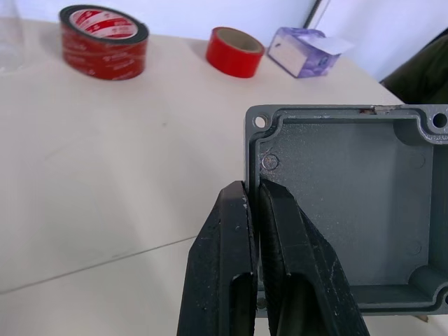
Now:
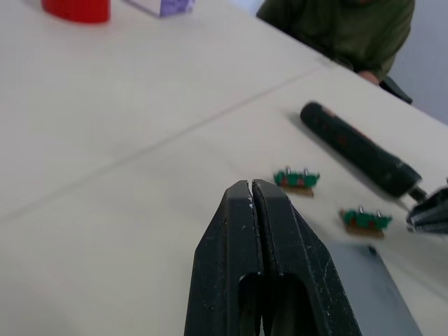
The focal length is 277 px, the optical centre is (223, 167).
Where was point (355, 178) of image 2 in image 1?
out of view
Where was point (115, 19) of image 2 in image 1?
[259, 75]
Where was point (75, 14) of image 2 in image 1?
[230, 68]
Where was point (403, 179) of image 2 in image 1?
out of view
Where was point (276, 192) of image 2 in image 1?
on the gripper
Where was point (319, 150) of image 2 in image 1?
hidden
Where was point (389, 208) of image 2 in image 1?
out of view
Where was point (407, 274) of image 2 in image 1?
out of view
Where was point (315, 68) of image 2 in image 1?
hidden
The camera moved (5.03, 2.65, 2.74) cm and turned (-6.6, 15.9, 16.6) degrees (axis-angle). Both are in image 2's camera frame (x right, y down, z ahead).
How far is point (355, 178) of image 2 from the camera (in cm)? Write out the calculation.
Same point in image 1: out of view, so can't triangulate
Depth by eye ≈ 33.9 cm
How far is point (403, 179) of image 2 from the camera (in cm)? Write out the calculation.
Same point in image 1: out of view, so can't triangulate
Depth by eye ≈ 30.9 cm
